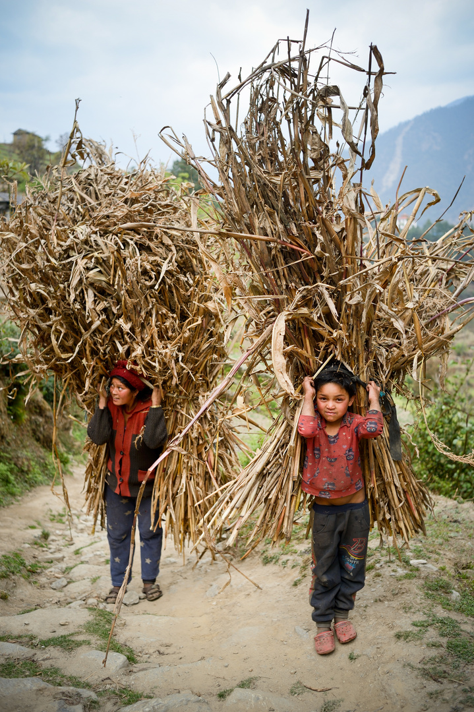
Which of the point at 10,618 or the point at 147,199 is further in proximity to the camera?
the point at 147,199

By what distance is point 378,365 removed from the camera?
212 cm

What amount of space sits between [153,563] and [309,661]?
1194 millimetres

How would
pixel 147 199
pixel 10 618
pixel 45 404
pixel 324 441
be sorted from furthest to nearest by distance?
pixel 45 404
pixel 147 199
pixel 10 618
pixel 324 441

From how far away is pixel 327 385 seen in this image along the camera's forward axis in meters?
1.97

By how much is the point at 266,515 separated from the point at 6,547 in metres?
2.21

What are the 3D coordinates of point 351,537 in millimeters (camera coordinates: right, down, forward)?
(498, 788, 2102)

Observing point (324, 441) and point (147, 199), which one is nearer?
point (324, 441)

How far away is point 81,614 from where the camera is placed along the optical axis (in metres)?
2.54

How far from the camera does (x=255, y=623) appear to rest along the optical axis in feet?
8.23

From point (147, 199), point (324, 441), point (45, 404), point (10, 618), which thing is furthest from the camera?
point (45, 404)

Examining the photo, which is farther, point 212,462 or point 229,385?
point 212,462

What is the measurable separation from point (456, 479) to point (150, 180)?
3.13m

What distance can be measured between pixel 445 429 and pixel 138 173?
316 centimetres

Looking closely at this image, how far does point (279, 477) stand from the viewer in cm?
214

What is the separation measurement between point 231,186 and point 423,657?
2.03m

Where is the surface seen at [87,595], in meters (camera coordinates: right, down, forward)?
(-0.92, 1.48, 2.99)

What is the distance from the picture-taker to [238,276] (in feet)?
6.95

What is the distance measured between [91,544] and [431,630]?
2701mm

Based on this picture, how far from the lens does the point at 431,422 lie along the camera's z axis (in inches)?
169

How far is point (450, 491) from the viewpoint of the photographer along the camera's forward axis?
12.2 ft

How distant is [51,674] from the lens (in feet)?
6.22

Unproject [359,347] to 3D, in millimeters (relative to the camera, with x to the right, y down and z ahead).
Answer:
(507, -37, 2004)
